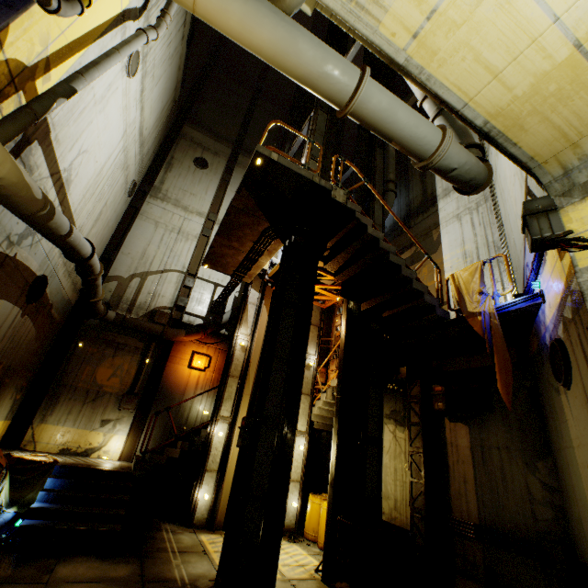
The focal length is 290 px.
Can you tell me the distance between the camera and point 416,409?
30.2ft

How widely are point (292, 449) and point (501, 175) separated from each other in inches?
372

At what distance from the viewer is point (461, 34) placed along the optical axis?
136 inches

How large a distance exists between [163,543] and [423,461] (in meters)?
7.13

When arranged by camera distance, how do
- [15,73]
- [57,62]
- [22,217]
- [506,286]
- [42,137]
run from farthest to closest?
[506,286] → [42,137] → [57,62] → [15,73] → [22,217]

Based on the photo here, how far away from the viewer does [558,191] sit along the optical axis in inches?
185

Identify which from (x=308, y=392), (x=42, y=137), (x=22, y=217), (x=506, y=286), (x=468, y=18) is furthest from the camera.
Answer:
(x=308, y=392)

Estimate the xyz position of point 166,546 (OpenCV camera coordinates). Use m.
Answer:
(-3.08, 6.11, 7.12)

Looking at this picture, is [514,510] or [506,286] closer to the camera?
[514,510]

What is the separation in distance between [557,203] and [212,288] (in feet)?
41.7

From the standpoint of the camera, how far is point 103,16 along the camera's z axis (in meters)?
6.27

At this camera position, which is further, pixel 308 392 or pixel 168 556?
pixel 308 392

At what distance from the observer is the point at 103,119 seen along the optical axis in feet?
26.3

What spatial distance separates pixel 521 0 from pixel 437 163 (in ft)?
5.65

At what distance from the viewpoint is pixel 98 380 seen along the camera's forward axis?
11.0 meters

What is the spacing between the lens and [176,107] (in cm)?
1596

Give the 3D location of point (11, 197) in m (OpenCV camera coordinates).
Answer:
(-3.47, -1.18, 3.61)

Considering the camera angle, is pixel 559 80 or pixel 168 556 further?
pixel 168 556

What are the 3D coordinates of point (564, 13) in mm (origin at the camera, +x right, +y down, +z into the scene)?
(2933, -3043, 3188)

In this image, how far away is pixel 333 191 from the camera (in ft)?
23.3

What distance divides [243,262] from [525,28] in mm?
8750

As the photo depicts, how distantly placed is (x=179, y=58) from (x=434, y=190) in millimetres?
12653

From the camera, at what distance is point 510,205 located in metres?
7.71
